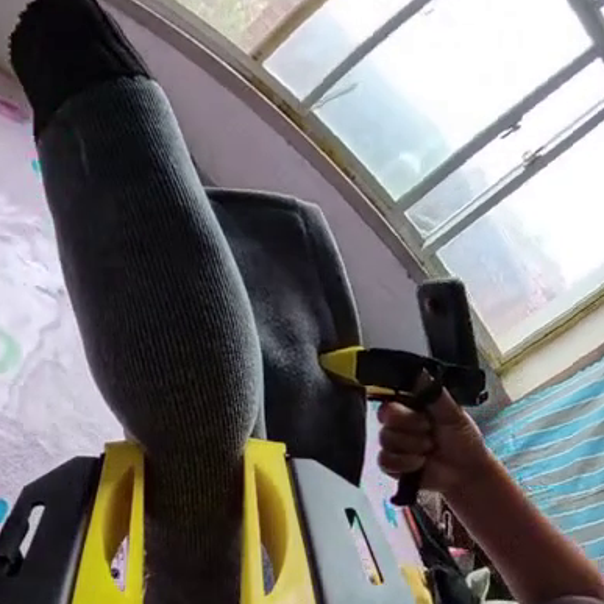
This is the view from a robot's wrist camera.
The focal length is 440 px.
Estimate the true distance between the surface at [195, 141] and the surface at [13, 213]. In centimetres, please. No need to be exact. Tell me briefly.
Measured point to point, the surface at [195, 141] and the surface at [13, 213] are 90 cm apart.
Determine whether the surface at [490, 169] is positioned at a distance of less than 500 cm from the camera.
yes
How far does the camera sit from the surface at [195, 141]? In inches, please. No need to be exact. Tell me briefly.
The surface at [195, 141] is at a depth of 66 in.
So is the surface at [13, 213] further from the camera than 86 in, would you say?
no
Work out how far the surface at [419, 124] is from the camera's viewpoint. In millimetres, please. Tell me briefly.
The surface at [419, 124] has a depth from the camera of 1990 mm.
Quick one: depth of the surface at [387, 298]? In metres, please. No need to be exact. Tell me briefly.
From where the picture was taken, the surface at [387, 298] is about 2.07 m away.
